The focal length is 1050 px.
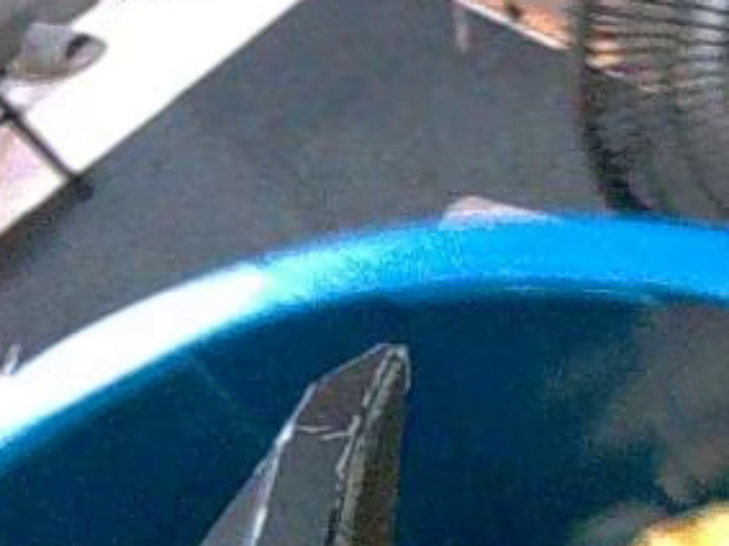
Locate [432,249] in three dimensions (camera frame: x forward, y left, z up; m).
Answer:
(0.194, -0.013, 0.004)

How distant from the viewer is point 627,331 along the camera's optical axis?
185 millimetres

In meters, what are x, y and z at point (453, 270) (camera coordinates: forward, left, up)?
(0.190, -0.016, 0.001)

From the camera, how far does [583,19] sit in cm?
49.8

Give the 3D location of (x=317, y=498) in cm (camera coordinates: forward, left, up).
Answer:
(8.2, 0.3, -1.7)

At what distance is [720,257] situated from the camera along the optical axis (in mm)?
170

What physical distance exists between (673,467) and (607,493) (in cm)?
2.1

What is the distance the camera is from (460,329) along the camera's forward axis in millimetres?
201

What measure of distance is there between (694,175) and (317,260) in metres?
0.377

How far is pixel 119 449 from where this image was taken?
21.5 cm

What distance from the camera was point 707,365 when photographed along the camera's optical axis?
0.182 metres

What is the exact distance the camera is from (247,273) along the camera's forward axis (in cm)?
20.7

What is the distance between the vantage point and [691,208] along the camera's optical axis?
535 mm

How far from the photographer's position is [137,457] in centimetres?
21.8
